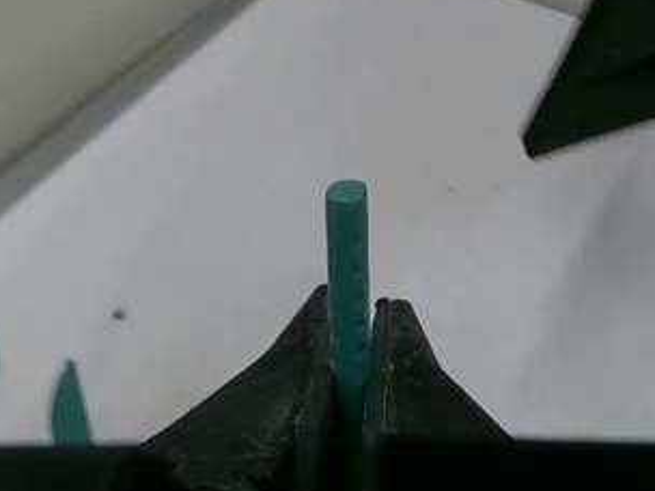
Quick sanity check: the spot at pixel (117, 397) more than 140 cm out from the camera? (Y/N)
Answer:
N
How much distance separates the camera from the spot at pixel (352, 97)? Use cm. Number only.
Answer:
78
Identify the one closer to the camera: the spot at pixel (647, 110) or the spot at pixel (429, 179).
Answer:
spot at pixel (647, 110)
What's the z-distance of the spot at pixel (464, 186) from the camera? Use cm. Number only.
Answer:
70
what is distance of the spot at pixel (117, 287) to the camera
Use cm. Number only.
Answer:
65
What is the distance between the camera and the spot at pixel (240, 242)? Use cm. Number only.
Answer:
67
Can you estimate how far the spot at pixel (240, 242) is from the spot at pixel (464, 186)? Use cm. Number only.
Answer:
19
